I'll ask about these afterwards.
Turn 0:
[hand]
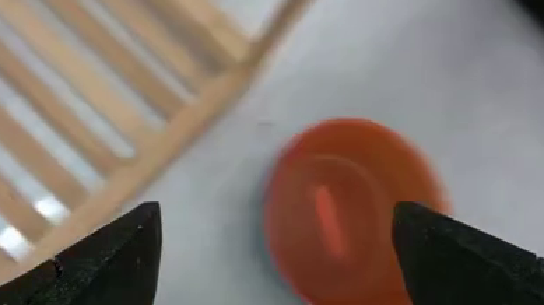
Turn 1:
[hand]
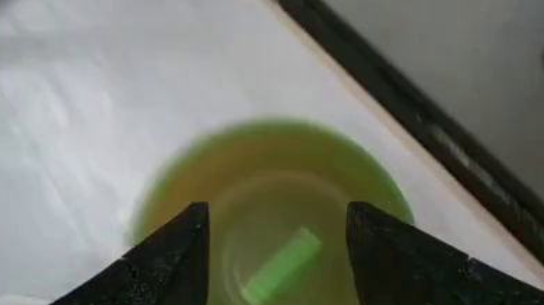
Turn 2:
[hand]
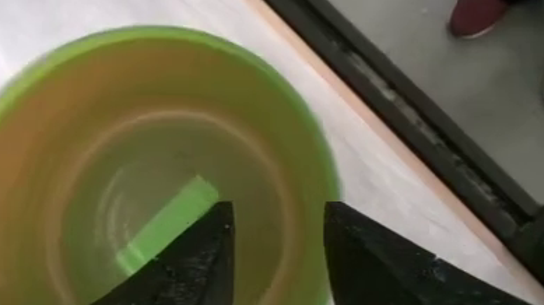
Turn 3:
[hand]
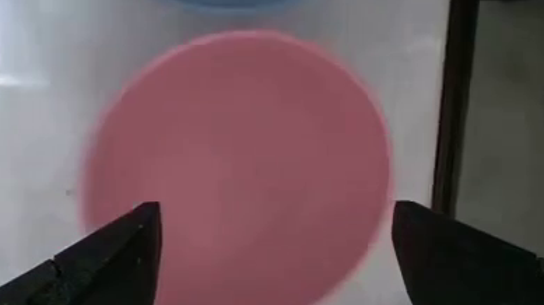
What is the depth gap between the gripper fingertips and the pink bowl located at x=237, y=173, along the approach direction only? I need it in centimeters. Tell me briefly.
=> Close to 15.4 centimetres.
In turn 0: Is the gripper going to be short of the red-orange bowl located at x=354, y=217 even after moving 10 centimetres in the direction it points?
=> Yep
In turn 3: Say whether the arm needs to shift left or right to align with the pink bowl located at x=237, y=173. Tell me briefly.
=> I'm going with left.
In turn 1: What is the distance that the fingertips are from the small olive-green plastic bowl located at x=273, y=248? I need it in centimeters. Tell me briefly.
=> approx 12.3 centimetres
